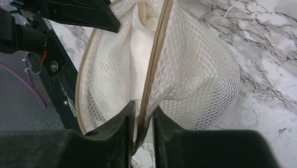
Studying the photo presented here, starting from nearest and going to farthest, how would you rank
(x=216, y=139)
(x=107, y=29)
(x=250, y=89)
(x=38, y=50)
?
(x=216, y=139)
(x=107, y=29)
(x=250, y=89)
(x=38, y=50)

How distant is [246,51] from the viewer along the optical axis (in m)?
0.213

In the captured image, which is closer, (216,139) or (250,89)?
(216,139)

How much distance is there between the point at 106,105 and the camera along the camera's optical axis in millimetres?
186

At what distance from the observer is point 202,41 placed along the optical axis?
0.471ft

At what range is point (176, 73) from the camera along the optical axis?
0.408ft

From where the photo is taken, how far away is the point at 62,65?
38.8 cm

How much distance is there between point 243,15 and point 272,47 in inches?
2.32

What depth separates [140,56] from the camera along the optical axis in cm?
20.7

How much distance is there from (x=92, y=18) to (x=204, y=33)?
0.129m

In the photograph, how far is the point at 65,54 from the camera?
38.4cm

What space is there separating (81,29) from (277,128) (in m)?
0.415

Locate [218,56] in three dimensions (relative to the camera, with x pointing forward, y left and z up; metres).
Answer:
(0.152, -0.069, 0.029)

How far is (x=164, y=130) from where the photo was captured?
76 millimetres

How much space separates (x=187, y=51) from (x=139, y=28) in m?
0.085

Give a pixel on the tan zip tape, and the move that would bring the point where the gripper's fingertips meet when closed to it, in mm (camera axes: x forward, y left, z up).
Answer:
(154,66), offset (-40, -10, 31)

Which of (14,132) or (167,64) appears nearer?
(14,132)

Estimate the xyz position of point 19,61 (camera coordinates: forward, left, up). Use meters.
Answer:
(0.481, 0.418, 0.075)
